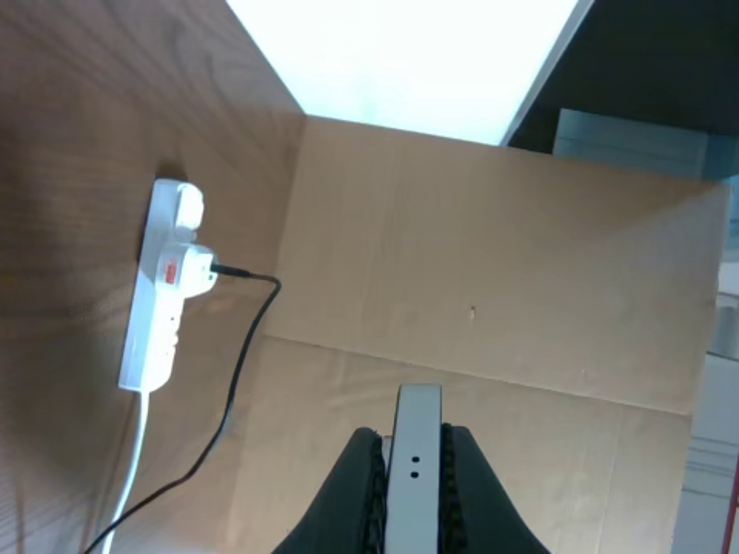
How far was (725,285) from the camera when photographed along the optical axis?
247.7 centimetres

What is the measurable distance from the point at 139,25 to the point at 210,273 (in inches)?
8.75

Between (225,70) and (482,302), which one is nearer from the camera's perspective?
(225,70)

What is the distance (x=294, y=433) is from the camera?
2.995ft

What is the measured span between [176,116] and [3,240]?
22.8 cm

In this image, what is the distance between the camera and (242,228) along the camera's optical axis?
0.742 metres

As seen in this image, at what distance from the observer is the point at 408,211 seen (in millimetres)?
892

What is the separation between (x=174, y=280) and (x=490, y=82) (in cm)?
44.2

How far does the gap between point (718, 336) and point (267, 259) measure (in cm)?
290.1

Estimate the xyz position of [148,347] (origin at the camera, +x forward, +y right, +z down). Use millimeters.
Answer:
(494, -209, 67)

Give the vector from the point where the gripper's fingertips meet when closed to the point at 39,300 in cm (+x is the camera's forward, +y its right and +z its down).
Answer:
(28.5, -24.4, -1.7)

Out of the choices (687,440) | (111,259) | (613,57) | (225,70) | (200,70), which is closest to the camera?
(111,259)

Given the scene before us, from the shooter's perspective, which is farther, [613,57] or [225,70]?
[613,57]

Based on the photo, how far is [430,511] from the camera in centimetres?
7.3

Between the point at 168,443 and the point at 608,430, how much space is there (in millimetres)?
688

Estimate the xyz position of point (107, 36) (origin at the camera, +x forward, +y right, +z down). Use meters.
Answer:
(0.396, -0.199, -0.183)

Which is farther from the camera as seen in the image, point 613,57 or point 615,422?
point 615,422

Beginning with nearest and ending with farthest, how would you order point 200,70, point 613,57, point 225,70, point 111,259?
1. point 111,259
2. point 200,70
3. point 225,70
4. point 613,57

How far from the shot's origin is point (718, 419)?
8.377 ft

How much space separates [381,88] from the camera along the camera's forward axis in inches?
28.65

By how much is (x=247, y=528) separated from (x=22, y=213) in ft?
2.465

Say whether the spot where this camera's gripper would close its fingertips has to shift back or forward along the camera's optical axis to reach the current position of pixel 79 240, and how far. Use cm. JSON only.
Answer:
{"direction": "forward", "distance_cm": 31.5}

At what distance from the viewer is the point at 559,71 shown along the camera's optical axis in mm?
752

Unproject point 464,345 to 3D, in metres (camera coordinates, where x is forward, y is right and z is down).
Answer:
(0.869, 0.168, 0.120)

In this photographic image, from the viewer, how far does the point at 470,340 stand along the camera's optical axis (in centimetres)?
86.8

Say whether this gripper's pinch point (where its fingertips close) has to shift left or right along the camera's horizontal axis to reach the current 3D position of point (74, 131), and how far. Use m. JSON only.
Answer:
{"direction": "left", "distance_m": 0.222}

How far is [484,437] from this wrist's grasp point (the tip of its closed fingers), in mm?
826
